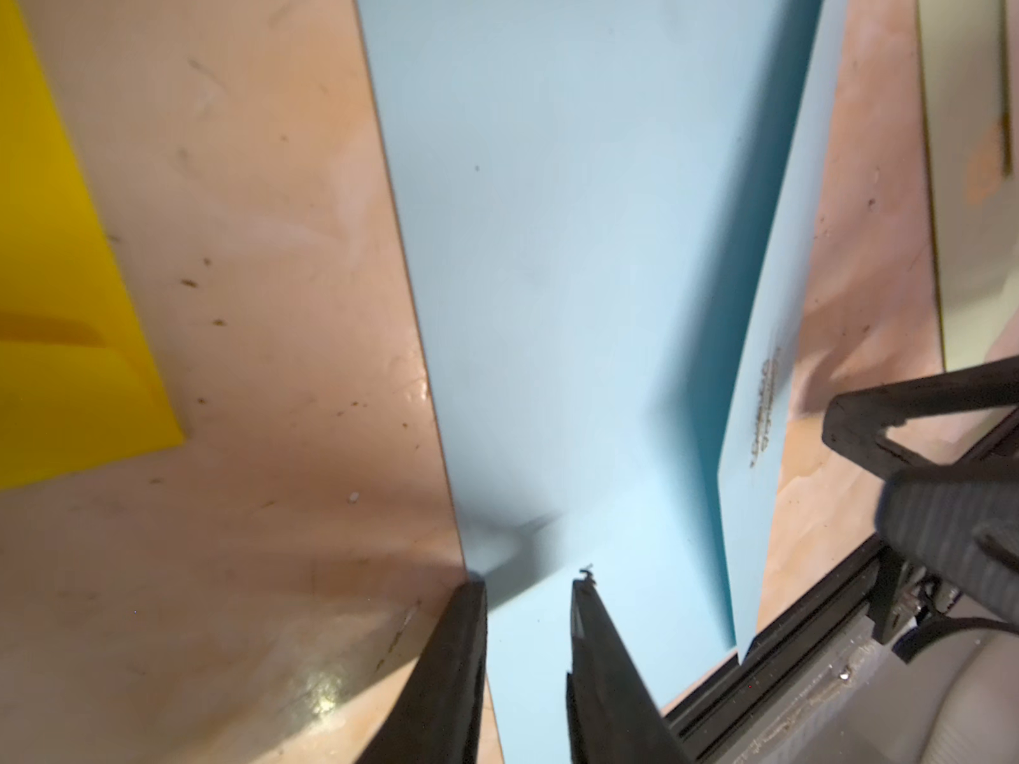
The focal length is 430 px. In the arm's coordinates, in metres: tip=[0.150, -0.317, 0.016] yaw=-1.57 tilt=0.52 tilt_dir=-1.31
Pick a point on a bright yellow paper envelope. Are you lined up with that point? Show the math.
Bright yellow paper envelope: pixel (31, 383)
Going straight down, the gripper lands at: (502, 582)
Error right in the picture: about -0.063 m
Error up in the picture: about 0.061 m
Picture right, in the arm's axes = (cos(yaw), sin(yaw)) = (cos(-1.57), sin(-1.57)) = (0.001, -1.000)
Picture up, in the arm's axes = (-sin(yaw), cos(yaw)) = (1.000, 0.001)
Move = error right * picture right + error up * picture up = -0.063 * (0.001, -1.000) + 0.061 * (1.000, 0.001) = (0.061, 0.063) m
Goal = tip + move = (0.150, -0.317) + (0.061, 0.063) = (0.211, -0.254) m
Length of the move = sqrt(0.061^2 + 0.063^2) = 0.088 m
Lined up (within 0.02 m)? 0.088 >= 0.02, so no
